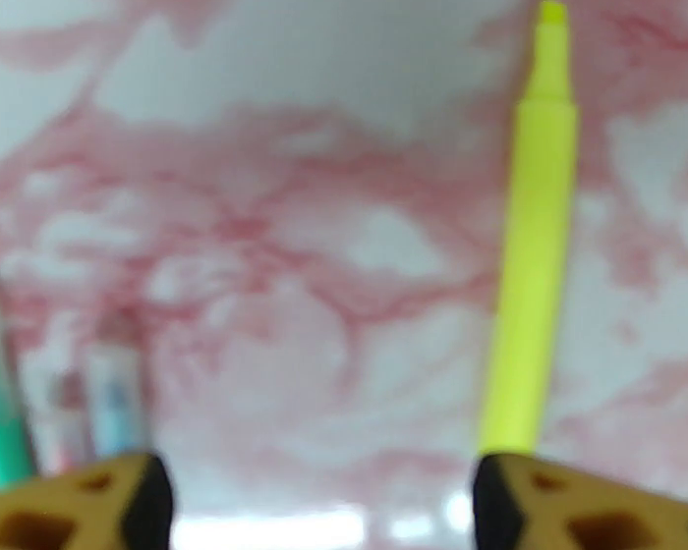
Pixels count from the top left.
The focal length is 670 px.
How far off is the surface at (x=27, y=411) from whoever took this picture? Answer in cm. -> About 17.8 centimeters from the camera.
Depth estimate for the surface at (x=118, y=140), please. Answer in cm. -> I'd say 16.2 centimeters.
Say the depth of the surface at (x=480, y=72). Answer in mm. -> Somewhere near 156 millimeters.
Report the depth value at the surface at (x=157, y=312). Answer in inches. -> The camera is 6.7 inches from the surface at (x=157, y=312).
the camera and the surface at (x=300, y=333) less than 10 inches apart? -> Yes
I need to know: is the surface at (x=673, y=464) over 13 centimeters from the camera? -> Yes
